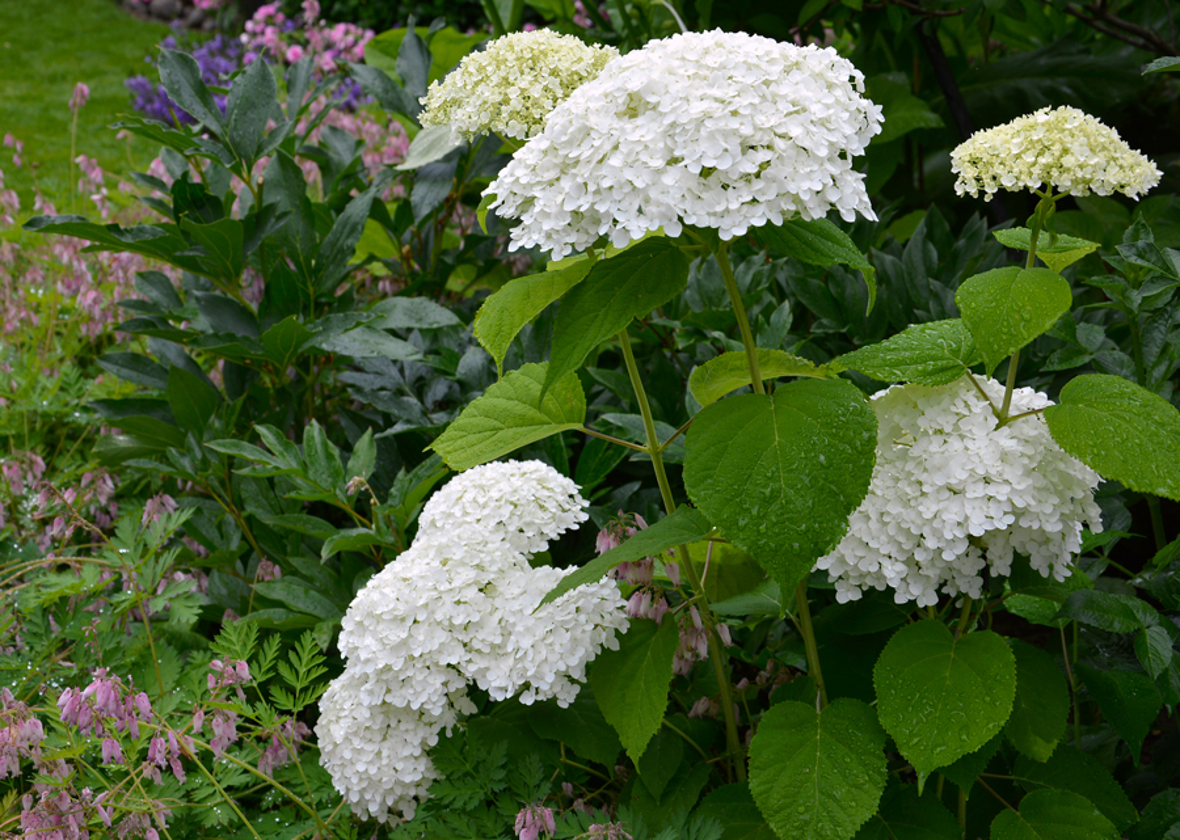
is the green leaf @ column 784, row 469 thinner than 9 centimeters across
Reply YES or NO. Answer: NO.
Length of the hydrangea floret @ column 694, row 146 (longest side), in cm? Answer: 23.6 centimeters.
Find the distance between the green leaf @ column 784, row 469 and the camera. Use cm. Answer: 75.3 centimeters.
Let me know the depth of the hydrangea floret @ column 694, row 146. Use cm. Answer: 72.8 centimeters.
